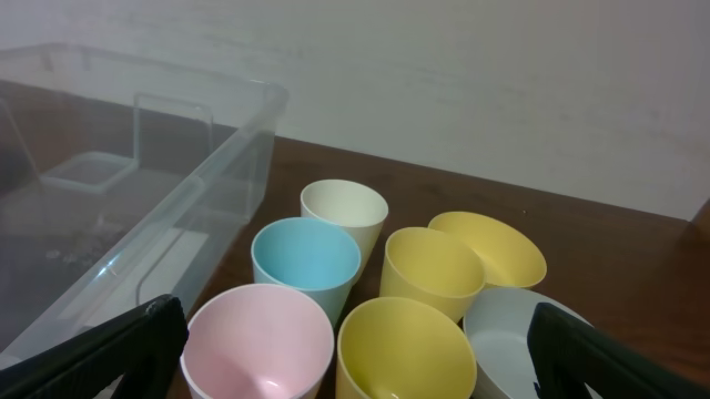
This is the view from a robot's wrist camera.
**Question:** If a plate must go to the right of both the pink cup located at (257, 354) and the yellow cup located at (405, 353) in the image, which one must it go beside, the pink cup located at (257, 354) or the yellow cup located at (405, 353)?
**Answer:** The yellow cup

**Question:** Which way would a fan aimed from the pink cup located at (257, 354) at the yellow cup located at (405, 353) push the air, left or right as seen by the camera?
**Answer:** Right

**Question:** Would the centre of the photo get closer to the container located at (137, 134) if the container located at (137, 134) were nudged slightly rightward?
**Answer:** Yes

